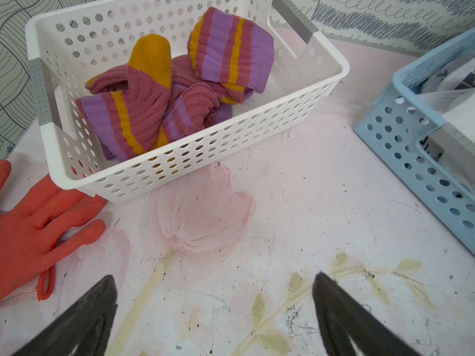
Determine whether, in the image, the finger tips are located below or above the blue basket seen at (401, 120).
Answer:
below
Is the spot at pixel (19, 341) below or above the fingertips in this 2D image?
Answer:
below
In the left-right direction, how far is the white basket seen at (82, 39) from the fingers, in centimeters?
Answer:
16.8 cm to the left
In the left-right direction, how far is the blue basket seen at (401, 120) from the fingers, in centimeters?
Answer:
19.8 cm to the right
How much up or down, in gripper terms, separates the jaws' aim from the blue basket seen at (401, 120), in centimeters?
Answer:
3.8 cm up
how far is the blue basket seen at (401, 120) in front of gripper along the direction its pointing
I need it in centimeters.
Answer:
15.1 cm
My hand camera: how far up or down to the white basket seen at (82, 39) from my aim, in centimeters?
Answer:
11.4 cm up
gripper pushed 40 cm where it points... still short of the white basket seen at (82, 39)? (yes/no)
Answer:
no
